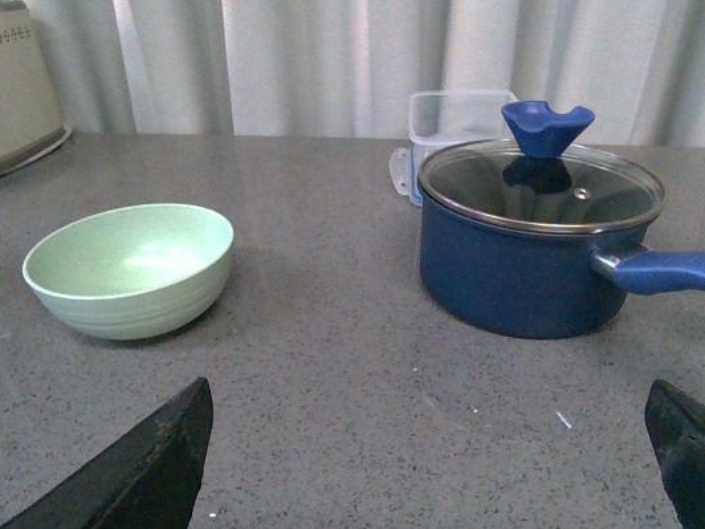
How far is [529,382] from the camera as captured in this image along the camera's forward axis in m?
0.320

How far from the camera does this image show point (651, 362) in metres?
0.331

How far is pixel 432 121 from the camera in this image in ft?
2.386

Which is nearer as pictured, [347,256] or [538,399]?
[538,399]

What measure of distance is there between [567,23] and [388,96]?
25.0 centimetres

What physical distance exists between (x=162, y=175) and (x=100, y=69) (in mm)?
262

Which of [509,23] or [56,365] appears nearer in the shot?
[56,365]

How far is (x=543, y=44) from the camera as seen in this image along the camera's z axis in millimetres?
692

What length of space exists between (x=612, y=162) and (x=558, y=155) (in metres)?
0.059

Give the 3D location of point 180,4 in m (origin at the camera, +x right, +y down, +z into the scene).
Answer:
(-0.232, -0.351, 0.726)

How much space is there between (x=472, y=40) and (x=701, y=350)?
48.8 centimetres

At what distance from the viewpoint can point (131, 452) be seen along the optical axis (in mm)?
78

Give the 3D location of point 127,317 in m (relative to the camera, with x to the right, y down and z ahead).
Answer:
(-0.136, 0.032, 0.326)

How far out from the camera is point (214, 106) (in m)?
0.813

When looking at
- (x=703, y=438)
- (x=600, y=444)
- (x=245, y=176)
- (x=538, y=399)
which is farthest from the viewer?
(x=245, y=176)

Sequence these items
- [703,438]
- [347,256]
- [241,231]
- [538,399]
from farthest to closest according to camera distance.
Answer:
[241,231]
[347,256]
[538,399]
[703,438]

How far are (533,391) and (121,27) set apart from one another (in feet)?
2.359

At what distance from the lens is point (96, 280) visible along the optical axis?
40.3cm

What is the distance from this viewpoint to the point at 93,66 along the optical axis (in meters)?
0.786

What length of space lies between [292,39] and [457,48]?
22.5cm

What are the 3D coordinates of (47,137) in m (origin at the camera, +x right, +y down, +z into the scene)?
(-0.417, -0.174, 0.737)

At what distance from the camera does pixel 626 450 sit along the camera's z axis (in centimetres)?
27.2

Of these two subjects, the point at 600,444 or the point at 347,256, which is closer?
the point at 600,444
